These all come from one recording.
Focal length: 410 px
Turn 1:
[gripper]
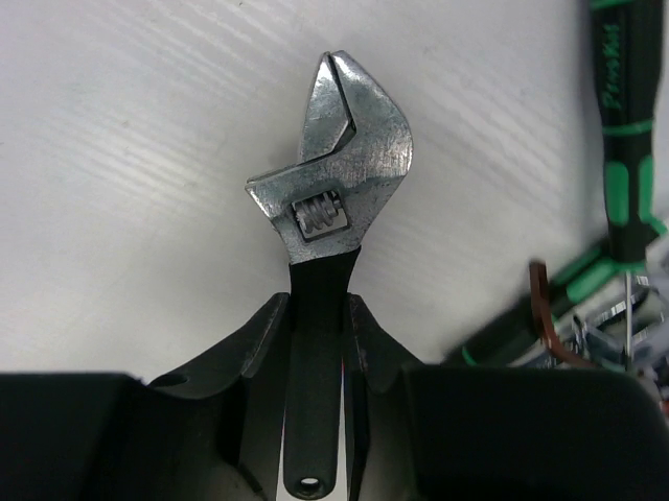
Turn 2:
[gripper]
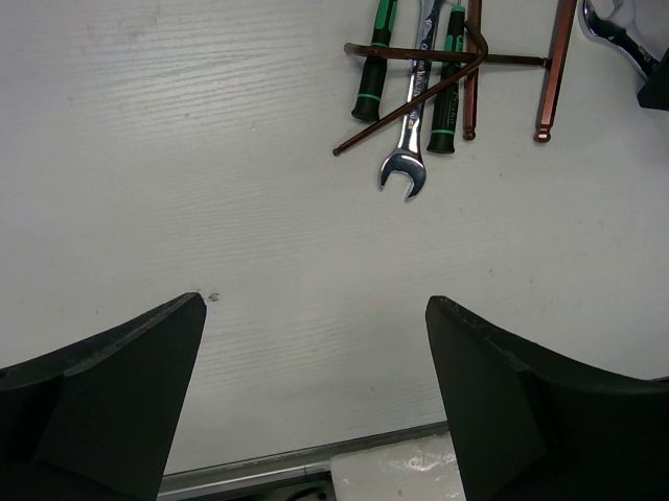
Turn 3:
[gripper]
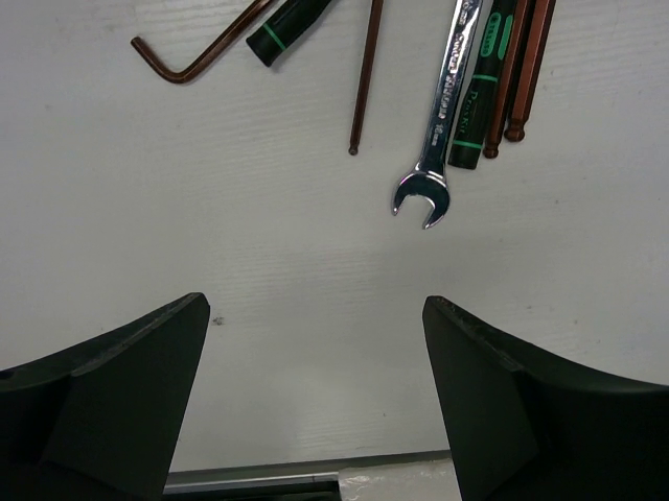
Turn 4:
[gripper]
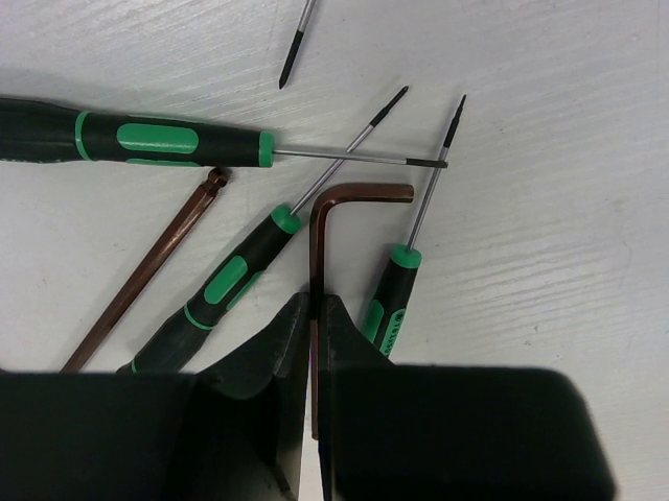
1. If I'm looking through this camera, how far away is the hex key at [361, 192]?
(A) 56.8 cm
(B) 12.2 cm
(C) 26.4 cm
B
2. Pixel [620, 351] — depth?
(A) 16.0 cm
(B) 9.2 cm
A
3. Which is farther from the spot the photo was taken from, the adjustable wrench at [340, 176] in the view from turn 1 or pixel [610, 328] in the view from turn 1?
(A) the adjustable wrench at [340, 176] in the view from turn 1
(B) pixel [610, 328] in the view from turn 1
B
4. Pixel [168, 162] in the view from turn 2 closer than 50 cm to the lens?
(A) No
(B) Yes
B
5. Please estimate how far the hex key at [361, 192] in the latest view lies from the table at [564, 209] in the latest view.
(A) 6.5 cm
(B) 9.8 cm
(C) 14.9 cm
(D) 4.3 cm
A
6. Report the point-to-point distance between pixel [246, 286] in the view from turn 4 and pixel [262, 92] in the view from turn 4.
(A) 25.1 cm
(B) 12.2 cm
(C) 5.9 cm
C
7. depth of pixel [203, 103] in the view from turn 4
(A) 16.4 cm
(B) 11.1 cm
B
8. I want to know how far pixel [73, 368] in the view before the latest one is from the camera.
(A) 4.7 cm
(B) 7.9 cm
B
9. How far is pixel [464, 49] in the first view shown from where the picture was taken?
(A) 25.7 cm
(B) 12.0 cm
B
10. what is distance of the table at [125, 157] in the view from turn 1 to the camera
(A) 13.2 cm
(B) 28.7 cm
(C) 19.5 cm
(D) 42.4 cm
A
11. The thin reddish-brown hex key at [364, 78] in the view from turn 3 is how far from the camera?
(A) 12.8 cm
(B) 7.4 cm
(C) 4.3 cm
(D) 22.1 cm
D
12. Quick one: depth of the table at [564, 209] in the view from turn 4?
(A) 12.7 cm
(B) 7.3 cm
A
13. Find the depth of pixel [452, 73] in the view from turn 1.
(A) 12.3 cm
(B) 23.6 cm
A
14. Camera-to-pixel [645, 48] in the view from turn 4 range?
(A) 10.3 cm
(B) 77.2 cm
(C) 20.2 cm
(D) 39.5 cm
A
